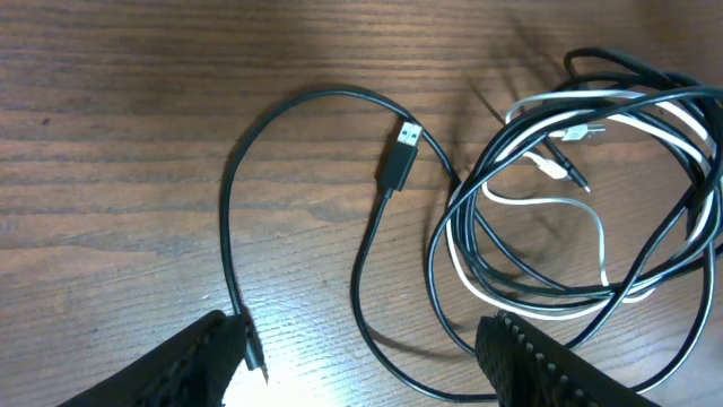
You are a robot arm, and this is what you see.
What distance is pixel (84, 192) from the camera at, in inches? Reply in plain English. The depth at pixel (84, 192) is 6.7 inches.
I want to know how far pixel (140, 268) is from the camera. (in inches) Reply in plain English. Relative to the camera, pixel (140, 268) sits at a depth of 7.0 inches.
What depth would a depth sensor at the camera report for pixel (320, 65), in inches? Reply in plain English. The range from the camera to pixel (320, 65) is 8.1 inches.
